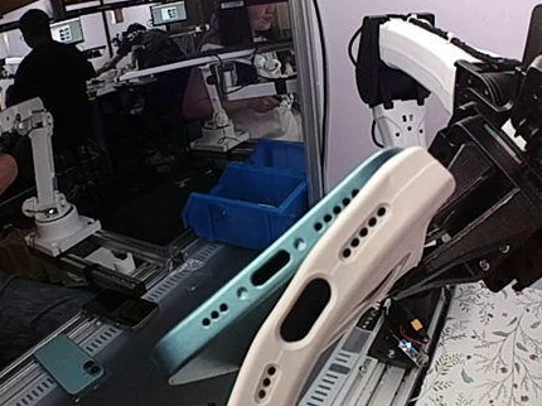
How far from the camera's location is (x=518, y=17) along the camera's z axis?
0.549m

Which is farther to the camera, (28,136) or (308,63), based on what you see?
(28,136)

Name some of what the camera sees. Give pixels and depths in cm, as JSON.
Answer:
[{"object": "white case", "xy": [339, 322], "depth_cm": 7.6}]

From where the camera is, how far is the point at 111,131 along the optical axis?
3.453 m

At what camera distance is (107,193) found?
3150 millimetres

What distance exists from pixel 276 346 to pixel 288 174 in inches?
32.60

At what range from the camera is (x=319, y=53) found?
0.746 m

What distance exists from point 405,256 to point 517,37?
65.7cm

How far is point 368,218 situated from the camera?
0.257 feet

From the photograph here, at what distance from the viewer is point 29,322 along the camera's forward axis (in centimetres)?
81.2

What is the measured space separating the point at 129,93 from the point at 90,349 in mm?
3418

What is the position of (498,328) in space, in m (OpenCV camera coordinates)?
(0.356, 0.193, 0.587)

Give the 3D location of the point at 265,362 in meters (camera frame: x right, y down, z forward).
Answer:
(-0.001, 0.029, 0.074)

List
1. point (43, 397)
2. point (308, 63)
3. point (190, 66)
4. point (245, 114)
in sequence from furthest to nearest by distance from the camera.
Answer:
point (245, 114) > point (190, 66) > point (308, 63) > point (43, 397)

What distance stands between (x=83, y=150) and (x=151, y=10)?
155.1cm

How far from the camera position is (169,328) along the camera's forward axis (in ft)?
2.226

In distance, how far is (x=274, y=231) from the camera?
808 millimetres

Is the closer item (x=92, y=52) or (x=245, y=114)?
(x=245, y=114)
